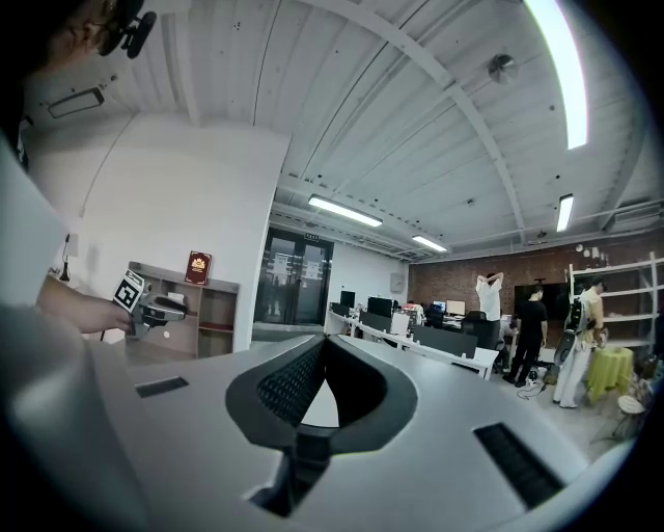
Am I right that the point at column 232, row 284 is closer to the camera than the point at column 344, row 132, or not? Yes.
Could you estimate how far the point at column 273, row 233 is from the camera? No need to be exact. Around 3.9 meters.
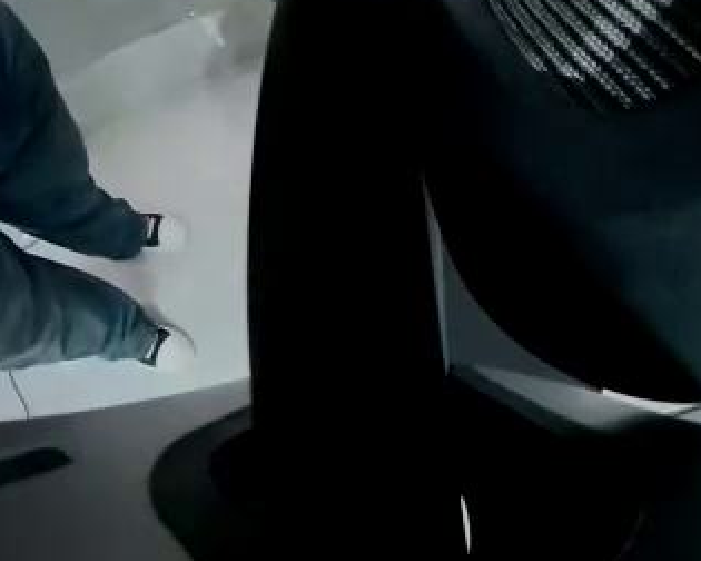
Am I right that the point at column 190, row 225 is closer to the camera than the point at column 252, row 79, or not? Yes.
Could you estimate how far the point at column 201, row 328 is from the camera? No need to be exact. Around 1.0 meters.
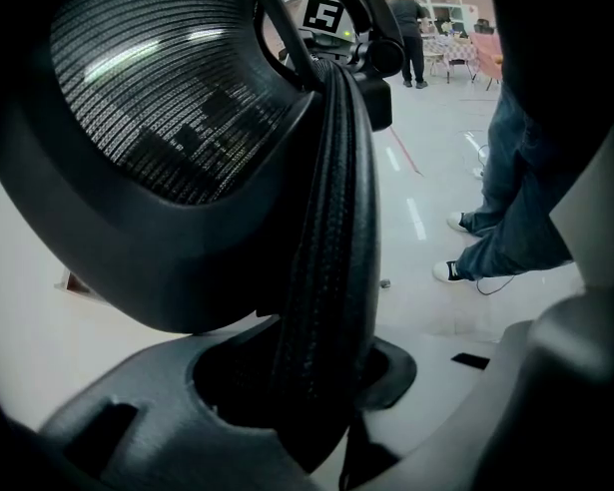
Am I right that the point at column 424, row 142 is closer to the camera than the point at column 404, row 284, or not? No.
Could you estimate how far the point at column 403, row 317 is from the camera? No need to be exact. Around 0.8 meters.
